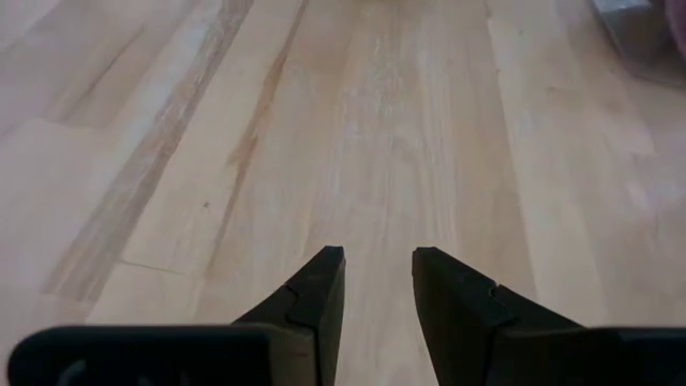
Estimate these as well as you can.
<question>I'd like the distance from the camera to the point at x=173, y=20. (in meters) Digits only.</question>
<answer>0.28</answer>
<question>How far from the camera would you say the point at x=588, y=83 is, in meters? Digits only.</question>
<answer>0.33</answer>
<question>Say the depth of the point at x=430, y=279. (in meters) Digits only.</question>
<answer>0.09</answer>
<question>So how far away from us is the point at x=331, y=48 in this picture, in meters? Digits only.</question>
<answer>0.29</answer>
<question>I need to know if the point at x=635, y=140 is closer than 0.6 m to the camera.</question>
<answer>Yep</answer>
